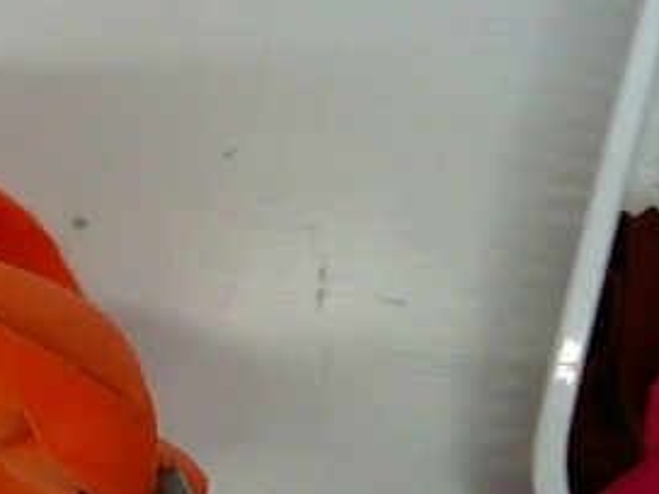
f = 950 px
pixel (597, 383) camera depth = 356mm
pixel (502, 20) depth = 434mm
closer: pixel (652, 470) or pixel (236, 110) = Pixel (652, 470)
Euclidean distance pixel (6, 148) to pixel (597, 383) = 272mm
pixel (599, 318) distance from viewpoint = 362mm
line length pixel (335, 485) to pixel (502, 20) = 211mm
depth at pixel (335, 485) = 413mm
depth reading for pixel (6, 148) = 430mm
